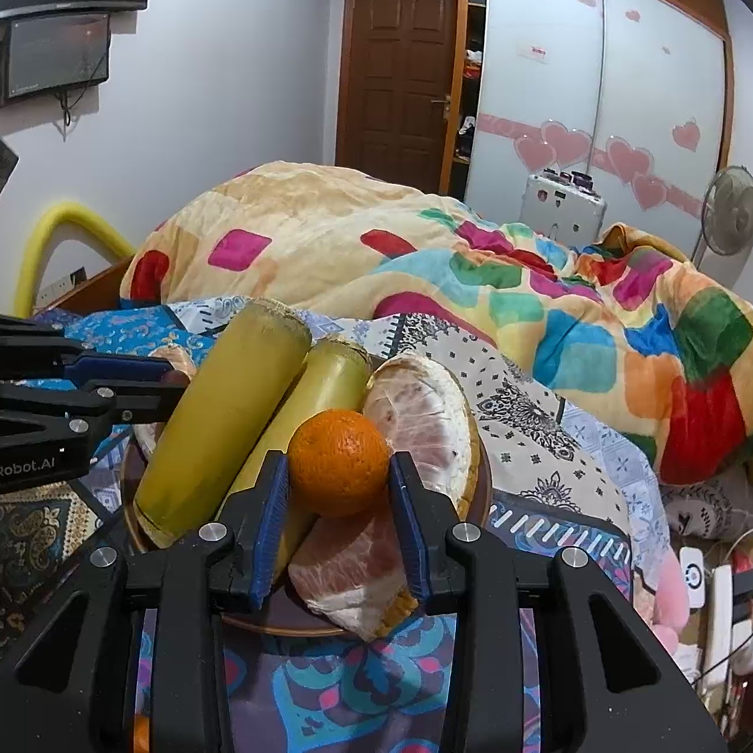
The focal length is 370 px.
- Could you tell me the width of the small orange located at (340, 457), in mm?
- The small orange located at (340, 457): about 31 millimeters.
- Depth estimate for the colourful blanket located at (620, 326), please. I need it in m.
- Estimated at 0.430 meters.
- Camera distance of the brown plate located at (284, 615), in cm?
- Approximately 11.8 centimeters.
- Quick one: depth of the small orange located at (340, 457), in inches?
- 4.3 inches from the camera.
